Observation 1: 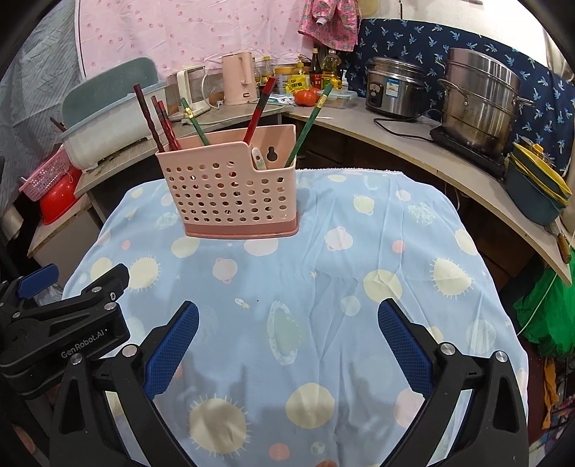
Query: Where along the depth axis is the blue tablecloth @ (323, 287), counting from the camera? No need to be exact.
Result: 26 centimetres
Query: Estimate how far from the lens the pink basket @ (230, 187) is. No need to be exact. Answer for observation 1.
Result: 27 centimetres
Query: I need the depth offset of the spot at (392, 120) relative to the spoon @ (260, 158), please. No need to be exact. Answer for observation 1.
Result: 42 centimetres
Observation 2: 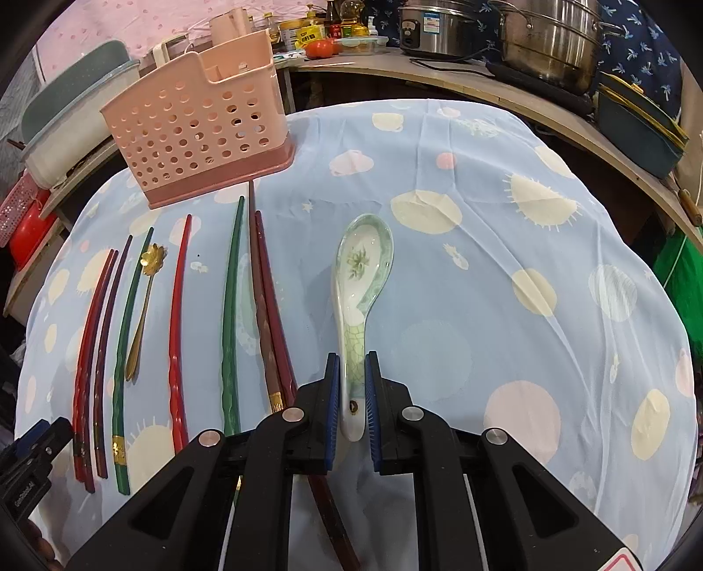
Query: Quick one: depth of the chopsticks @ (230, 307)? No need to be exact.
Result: 15 centimetres
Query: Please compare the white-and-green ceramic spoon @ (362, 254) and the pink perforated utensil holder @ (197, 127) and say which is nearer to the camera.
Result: the white-and-green ceramic spoon
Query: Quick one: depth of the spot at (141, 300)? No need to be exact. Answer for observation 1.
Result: 25 centimetres
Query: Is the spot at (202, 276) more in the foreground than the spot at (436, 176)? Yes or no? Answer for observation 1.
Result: yes
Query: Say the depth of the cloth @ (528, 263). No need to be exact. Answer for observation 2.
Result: 15 centimetres
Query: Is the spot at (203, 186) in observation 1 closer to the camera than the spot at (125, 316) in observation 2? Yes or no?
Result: no
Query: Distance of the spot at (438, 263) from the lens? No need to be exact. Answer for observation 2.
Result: 16 centimetres
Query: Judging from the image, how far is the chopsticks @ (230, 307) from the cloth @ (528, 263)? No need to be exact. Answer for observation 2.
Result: 19 centimetres
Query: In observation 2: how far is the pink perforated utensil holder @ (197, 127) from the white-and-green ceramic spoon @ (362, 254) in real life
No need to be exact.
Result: 20 centimetres
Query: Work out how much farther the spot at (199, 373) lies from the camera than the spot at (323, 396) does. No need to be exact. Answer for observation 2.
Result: 5 centimetres
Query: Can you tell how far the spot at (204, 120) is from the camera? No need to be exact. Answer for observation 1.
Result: 66 centimetres
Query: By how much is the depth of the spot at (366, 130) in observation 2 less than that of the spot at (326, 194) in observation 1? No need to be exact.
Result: 11 centimetres
